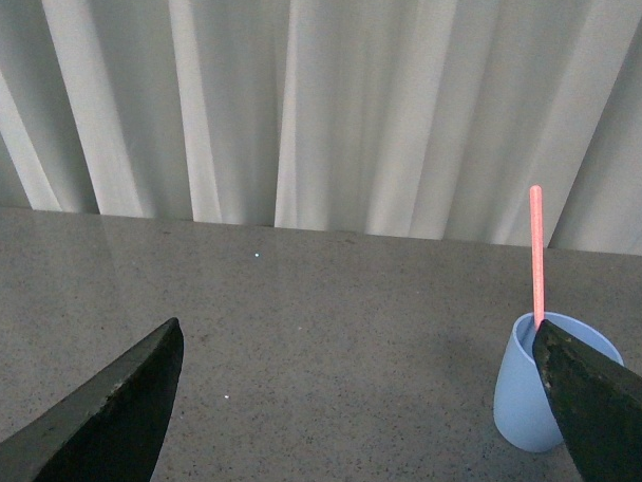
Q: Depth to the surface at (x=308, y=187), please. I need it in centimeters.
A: 62.7
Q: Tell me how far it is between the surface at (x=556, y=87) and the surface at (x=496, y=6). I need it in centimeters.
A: 12.6
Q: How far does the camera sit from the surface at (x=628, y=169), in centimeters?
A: 57.1
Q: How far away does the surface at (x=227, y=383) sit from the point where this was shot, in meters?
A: 0.411
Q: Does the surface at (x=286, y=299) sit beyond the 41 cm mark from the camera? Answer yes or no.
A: yes
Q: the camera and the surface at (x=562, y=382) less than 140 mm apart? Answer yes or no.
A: yes
